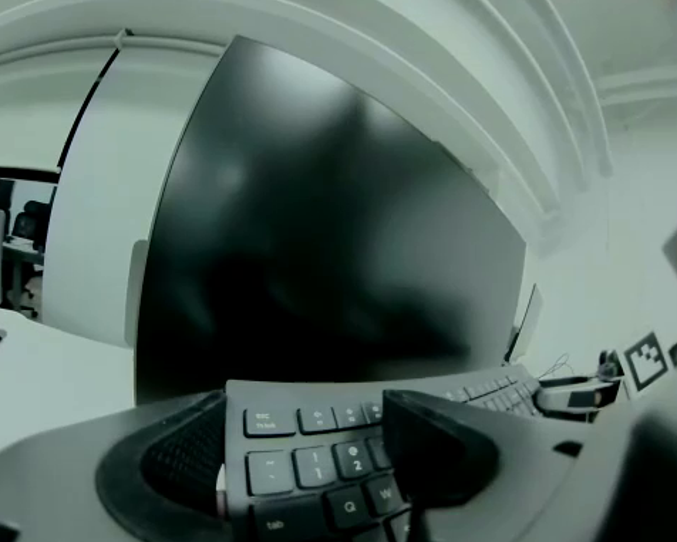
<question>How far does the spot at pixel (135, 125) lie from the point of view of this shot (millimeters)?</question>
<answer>About 475 millimeters.</answer>
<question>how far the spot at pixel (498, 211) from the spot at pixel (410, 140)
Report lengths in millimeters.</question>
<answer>Just about 202 millimeters.</answer>
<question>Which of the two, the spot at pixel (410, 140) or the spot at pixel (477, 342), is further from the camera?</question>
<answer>The spot at pixel (477, 342) lies farther out.</answer>
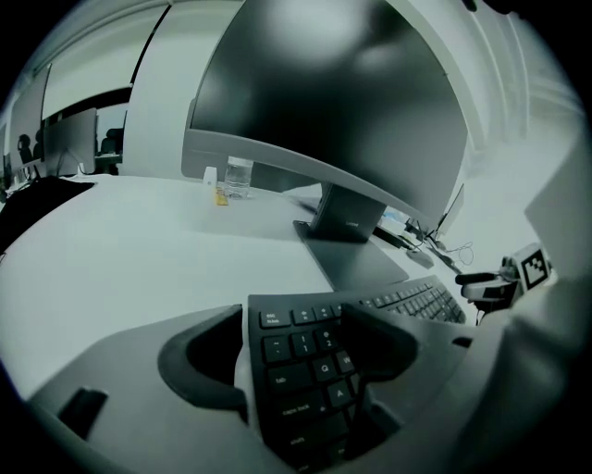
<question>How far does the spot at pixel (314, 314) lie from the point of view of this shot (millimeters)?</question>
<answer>About 105 millimeters.</answer>
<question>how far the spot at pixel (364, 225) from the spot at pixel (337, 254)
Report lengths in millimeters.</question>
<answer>Just about 117 millimeters.</answer>
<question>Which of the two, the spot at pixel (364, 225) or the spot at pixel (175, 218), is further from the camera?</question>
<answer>The spot at pixel (364, 225) lies farther out.</answer>
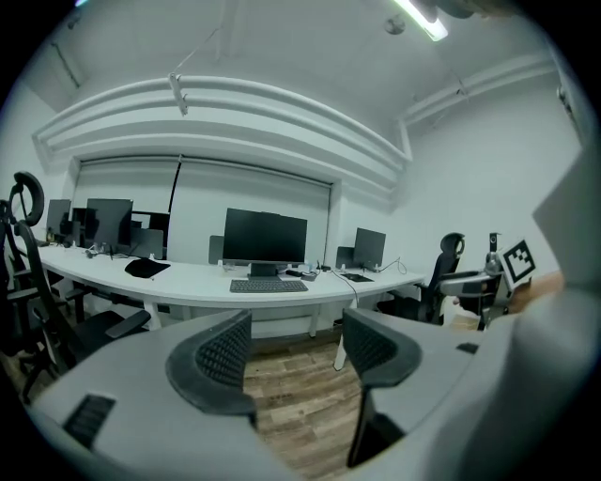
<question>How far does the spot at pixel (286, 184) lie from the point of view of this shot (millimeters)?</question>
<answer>About 1564 millimeters.</answer>
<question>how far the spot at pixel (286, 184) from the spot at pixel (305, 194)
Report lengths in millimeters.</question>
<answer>Just about 255 millimeters.</answer>
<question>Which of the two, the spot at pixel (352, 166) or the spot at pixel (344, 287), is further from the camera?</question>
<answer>The spot at pixel (352, 166) lies farther out.</answer>
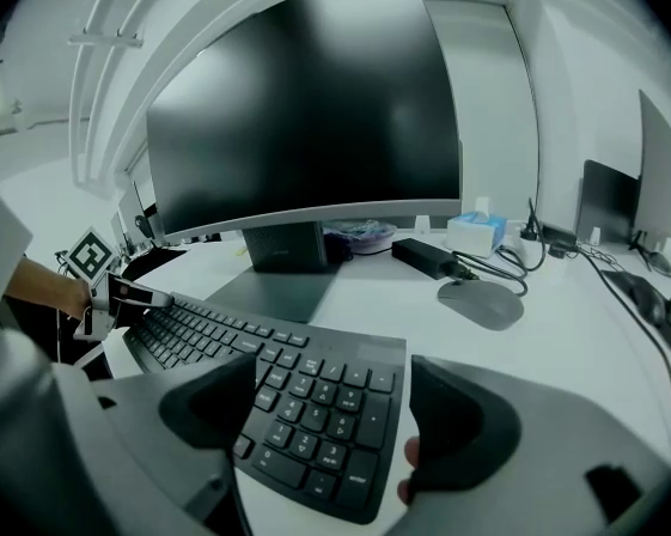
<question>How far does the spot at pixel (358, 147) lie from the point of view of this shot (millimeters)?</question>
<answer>About 164 millimeters.</answer>
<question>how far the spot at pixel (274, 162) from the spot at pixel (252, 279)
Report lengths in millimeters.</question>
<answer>Just about 222 millimeters.</answer>
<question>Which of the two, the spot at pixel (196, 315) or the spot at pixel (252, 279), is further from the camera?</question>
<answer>The spot at pixel (252, 279) lies farther out.</answer>
